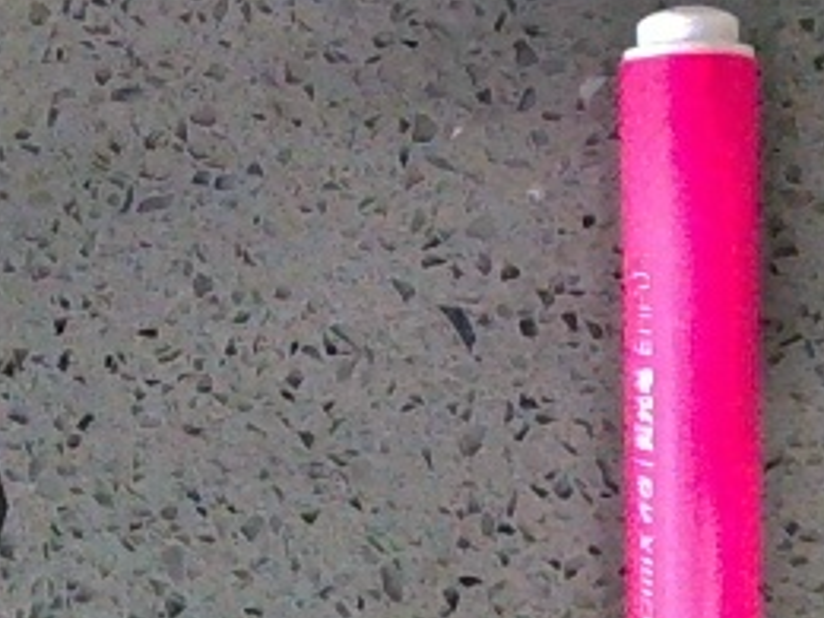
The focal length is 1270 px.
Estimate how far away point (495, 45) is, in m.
0.157
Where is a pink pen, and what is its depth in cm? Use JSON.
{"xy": [686, 74], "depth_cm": 13.9}
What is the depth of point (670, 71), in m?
0.140
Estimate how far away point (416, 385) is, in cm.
15.7
